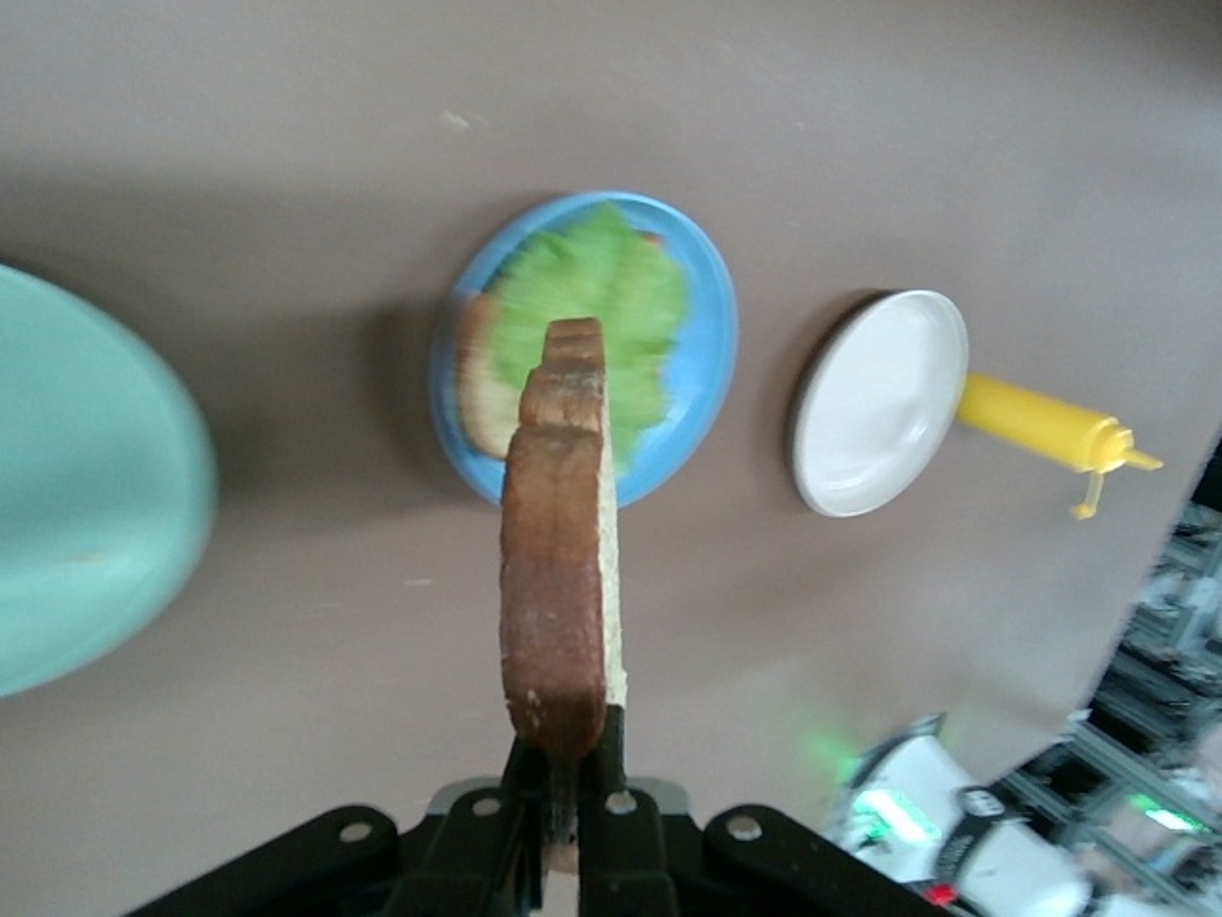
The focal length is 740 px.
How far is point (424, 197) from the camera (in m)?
0.375
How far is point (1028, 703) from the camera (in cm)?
112.9
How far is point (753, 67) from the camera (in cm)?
44.4
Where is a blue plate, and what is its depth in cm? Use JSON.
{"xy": [697, 371], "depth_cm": 48.1}
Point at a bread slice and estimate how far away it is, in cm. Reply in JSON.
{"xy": [562, 669], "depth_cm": 12.9}
